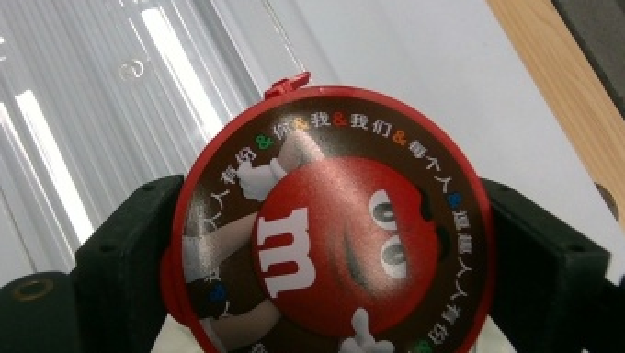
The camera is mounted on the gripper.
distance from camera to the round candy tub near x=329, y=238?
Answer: 7.7 cm
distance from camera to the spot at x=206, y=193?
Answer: 7.6 cm
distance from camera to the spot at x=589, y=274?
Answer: 6.8 cm
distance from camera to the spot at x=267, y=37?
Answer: 29.5 cm
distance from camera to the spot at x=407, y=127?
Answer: 8.0 cm
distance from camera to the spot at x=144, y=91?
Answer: 26.3 cm
